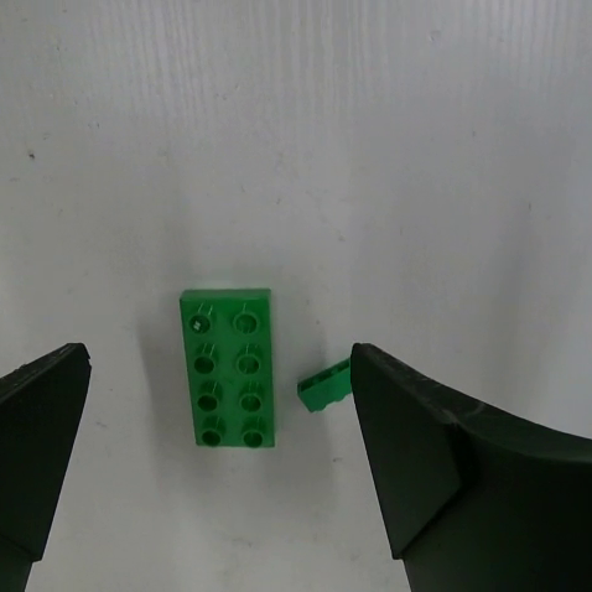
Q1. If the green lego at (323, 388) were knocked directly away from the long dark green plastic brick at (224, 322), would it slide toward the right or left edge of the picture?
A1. Right.

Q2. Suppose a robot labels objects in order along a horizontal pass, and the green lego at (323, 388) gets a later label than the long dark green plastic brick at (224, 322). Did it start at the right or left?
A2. Left.

